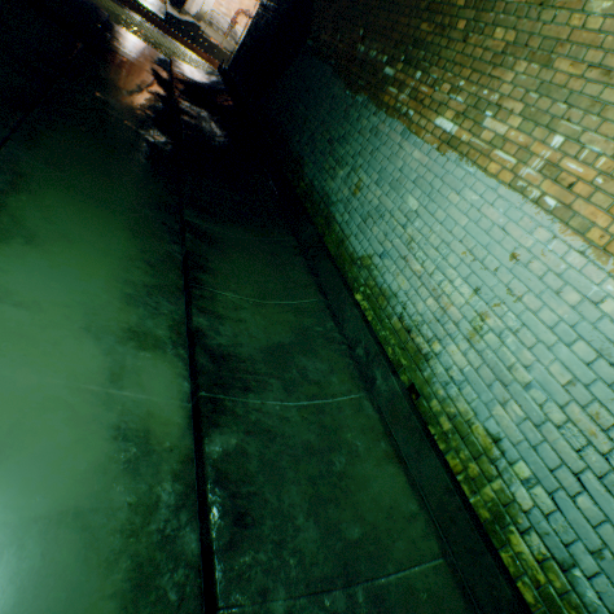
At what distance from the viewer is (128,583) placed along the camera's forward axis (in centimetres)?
194

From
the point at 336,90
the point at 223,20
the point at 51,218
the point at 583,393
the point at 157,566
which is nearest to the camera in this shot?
the point at 157,566

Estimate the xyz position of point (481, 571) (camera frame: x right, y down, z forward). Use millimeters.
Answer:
(1001, 1505, 2346)

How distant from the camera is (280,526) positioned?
2398 millimetres

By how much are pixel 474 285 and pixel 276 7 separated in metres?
10.3

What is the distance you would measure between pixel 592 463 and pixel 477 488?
72cm

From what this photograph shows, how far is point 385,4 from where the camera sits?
531 cm

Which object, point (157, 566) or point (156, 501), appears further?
point (156, 501)

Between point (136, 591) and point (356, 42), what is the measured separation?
6639mm

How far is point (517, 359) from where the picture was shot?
104 inches

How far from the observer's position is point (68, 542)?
1.93 m

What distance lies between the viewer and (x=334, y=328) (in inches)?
156

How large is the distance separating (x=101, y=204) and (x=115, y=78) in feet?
15.8

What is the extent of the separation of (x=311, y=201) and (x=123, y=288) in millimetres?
2967

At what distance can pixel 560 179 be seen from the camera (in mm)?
2713

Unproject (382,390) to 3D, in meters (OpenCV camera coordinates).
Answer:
(0.63, 0.68, 3.37)

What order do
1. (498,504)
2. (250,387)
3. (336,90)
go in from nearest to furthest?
(498,504) → (250,387) → (336,90)

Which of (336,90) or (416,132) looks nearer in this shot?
(416,132)

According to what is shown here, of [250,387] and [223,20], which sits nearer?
[250,387]

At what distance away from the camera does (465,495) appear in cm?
265

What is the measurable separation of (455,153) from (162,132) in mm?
5071

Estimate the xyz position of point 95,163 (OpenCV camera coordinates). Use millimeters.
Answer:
(-2304, -1584, 4685)

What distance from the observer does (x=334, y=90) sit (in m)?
6.07
